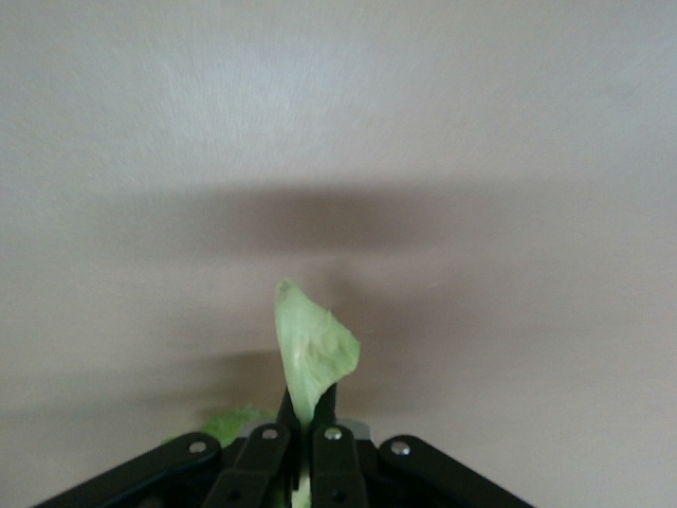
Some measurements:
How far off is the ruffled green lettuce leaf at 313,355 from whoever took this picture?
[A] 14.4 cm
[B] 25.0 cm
A

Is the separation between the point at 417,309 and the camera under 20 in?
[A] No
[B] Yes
B

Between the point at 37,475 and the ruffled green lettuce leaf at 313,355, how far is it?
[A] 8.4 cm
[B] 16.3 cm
B

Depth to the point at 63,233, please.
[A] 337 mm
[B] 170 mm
B

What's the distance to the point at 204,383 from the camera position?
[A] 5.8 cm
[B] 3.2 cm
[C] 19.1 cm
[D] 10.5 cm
C

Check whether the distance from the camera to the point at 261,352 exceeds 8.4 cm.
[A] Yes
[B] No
A

